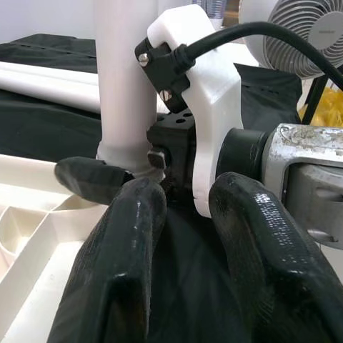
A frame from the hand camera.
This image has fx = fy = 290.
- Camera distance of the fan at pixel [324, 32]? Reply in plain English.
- Depth: 403 mm.
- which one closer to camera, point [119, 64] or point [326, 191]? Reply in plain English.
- Point [326, 191] sits closer.
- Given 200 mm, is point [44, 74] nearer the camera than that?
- no
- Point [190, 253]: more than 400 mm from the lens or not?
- no
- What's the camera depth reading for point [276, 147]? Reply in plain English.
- It's roughly 151 mm from the lens.
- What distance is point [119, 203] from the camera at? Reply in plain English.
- Roughly 73 mm from the viewpoint.
